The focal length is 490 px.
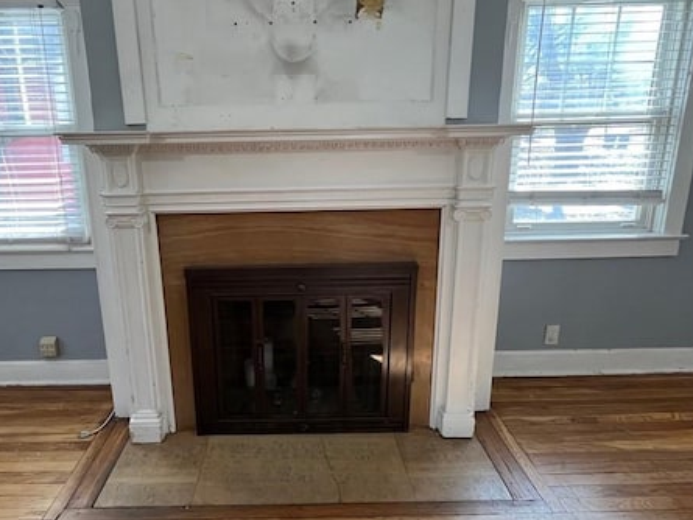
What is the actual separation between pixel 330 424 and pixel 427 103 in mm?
1464

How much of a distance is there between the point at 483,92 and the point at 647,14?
1098 mm

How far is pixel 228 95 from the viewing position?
6.02ft

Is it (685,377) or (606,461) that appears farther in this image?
(685,377)

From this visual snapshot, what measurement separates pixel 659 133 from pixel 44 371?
3.47 meters

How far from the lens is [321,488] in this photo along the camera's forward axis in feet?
6.52

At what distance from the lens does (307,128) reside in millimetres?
1880

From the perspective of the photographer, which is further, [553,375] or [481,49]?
[553,375]

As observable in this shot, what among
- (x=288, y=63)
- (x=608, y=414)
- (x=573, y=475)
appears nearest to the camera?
(x=288, y=63)

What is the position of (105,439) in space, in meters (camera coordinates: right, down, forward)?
(-1.12, 0.83, 2.20)

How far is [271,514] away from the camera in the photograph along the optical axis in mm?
1860

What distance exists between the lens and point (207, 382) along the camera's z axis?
2.18m

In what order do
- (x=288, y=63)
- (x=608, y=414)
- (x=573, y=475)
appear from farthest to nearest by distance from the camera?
1. (x=608, y=414)
2. (x=573, y=475)
3. (x=288, y=63)

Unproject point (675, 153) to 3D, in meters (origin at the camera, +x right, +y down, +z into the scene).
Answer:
(1.64, -0.55, 2.62)

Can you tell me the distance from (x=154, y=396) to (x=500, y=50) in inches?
81.1

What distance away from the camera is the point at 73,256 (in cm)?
240

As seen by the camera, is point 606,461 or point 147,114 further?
point 606,461

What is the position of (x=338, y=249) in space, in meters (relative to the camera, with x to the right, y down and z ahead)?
(-0.04, -0.05, 2.12)

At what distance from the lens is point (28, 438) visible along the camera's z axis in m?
2.19

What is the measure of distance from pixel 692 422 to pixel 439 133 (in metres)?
1.87

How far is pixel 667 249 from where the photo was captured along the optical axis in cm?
276

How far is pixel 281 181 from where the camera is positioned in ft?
6.50

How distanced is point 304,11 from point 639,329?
246cm
